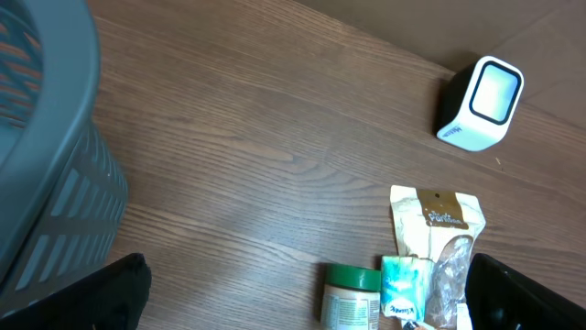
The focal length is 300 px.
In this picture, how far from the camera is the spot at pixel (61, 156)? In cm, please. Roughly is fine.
12

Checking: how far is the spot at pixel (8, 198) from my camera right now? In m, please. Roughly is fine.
0.11

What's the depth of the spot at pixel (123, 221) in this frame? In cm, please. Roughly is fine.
35

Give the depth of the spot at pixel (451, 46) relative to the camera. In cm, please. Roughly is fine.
50

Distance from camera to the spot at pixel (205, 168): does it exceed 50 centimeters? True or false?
false

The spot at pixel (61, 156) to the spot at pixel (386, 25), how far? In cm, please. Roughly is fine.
51

